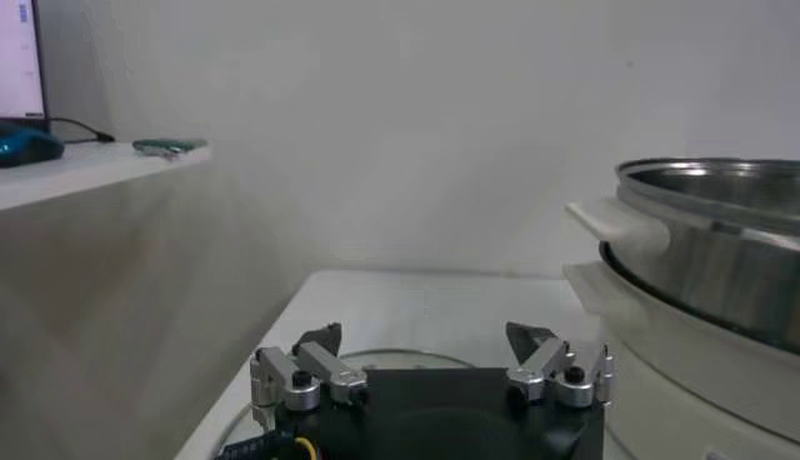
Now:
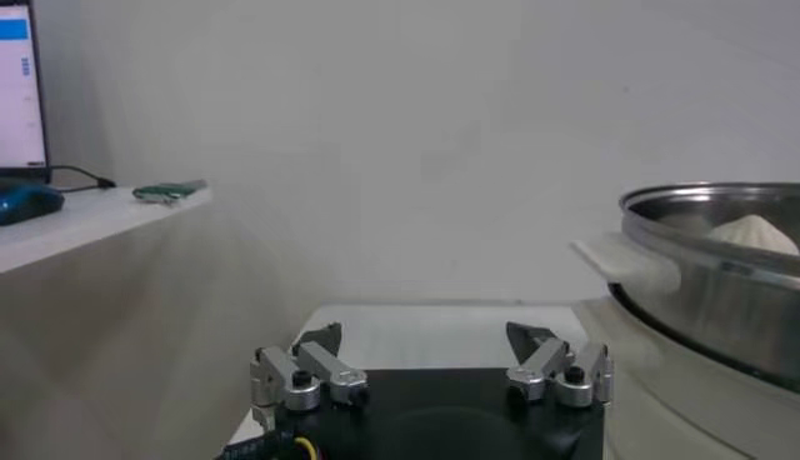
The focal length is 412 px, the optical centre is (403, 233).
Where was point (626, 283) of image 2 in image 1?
[616, 243]
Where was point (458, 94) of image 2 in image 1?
[462, 62]
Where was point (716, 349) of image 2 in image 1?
[700, 307]
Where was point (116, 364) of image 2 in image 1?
[114, 320]
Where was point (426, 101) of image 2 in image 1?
[431, 68]
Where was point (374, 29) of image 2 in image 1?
out of view
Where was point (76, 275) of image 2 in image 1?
[74, 231]
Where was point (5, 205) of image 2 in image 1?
[5, 147]
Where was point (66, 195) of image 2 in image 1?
[66, 145]
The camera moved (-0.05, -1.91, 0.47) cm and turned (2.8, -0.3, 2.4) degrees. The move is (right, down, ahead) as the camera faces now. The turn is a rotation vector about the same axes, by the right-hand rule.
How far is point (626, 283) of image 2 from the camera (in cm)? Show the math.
Same point in image 1: (616, 243)
Lens distortion: small
With the camera's turn undone = (616, 243) rotated by (-2.8, 0.3, -2.4) degrees = (620, 254)
Disparity in y = 254 - 283 = -29 px
Pixels from centre = 254 - 233 = 21 px
Depth = (focal length * move down - pixels from centre * move ahead) / disparity = (412 * (-1.91) - 21 * 0.47) / (-29) = (-786.92 - 9.87) / (-29) = -796.79 / (-29) = 27.5 cm
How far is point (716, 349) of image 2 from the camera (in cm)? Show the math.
Same point in image 1: (700, 307)
Lens distortion: small
With the camera's turn undone = (700, 307) rotated by (-2.8, 0.3, -2.4) degrees = (709, 316)
Disparity in y = 316 - 349 = -33 px
Pixels from centre = 316 - 233 = 83 px
Depth = (focal length * move down - pixels from centre * move ahead) / disparity = (412 * (-1.91) - 83 * 0.47) / (-33) = (-786.92 - 39.01) / (-33) = -825.93 / (-33) = 25.0 cm
